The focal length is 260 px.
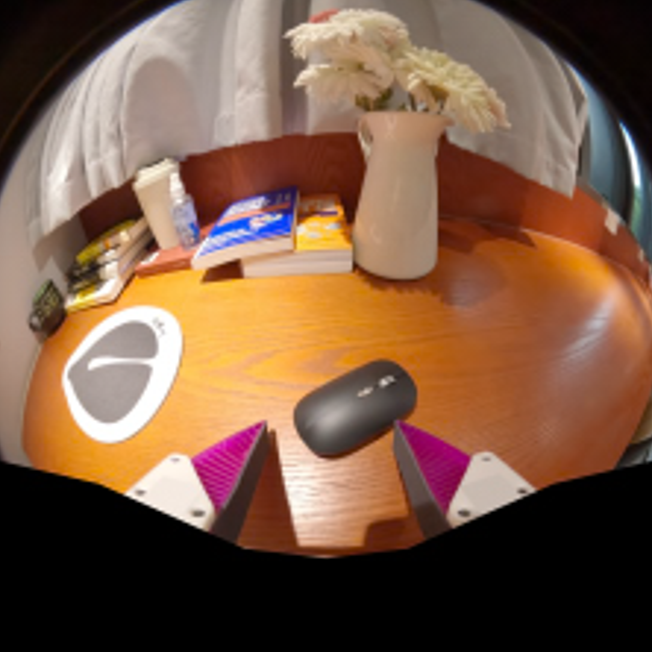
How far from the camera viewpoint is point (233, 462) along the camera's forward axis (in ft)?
0.342

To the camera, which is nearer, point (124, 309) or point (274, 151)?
point (124, 309)

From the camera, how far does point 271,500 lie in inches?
6.25

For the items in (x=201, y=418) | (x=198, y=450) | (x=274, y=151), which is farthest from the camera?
(x=274, y=151)

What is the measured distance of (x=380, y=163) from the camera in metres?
0.250

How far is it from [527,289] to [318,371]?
355 millimetres

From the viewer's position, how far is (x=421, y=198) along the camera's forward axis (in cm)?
26.1

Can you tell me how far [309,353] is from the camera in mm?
254

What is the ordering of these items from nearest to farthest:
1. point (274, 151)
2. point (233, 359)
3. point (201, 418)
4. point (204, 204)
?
point (201, 418)
point (233, 359)
point (274, 151)
point (204, 204)

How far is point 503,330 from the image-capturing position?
262mm

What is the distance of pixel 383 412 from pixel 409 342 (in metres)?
0.100

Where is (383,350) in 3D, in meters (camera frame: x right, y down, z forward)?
(0.057, 0.025, 0.253)

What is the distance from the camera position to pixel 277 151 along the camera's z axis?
38.8 centimetres

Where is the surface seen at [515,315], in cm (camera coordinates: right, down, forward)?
(25.6, -1.4, 27.7)

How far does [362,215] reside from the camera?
308mm

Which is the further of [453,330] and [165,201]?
[165,201]

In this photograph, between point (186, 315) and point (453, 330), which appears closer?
point (453, 330)

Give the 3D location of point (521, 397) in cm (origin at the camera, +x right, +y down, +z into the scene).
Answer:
(20.2, 7.5, 19.9)

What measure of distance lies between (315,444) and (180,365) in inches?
6.86

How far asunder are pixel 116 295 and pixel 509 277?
67.3cm

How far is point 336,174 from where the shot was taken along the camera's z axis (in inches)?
16.99

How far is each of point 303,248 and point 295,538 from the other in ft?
1.038

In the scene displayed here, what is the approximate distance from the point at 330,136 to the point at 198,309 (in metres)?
0.372
